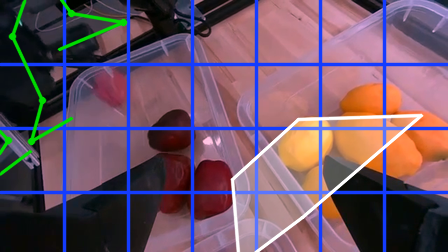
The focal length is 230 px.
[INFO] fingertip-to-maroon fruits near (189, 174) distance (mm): 226
